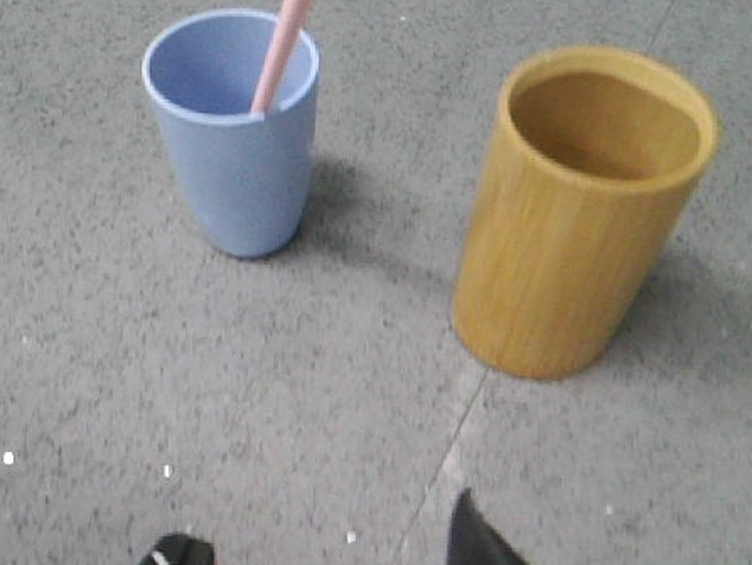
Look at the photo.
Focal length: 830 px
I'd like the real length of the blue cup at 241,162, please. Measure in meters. approx. 0.114 meters
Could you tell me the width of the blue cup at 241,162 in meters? approx. 0.071 meters
